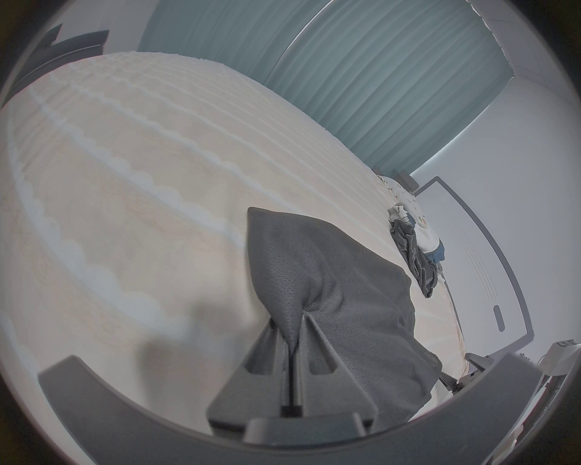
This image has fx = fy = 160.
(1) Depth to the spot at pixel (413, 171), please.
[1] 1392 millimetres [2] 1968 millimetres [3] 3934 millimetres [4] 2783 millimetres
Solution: 1
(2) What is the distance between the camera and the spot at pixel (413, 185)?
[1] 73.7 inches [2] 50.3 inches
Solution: 2
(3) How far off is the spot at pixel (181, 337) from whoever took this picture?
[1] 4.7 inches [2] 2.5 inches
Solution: 2
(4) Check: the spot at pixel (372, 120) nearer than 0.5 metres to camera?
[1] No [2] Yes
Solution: 1
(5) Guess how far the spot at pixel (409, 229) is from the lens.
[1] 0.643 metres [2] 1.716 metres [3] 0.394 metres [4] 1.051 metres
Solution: 3
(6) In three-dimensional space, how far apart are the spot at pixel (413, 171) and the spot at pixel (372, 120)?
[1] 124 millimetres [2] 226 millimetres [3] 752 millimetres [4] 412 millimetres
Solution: 3
